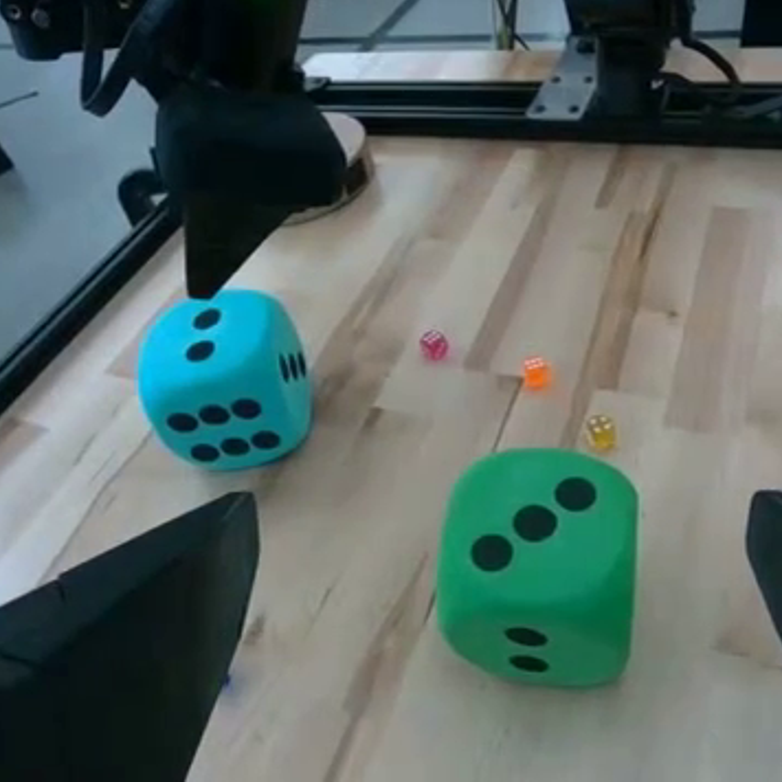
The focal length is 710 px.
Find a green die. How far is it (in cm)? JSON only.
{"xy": [541, 565], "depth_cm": 27.4}
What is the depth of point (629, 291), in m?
0.485
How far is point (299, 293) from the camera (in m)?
0.549
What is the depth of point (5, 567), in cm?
41.8
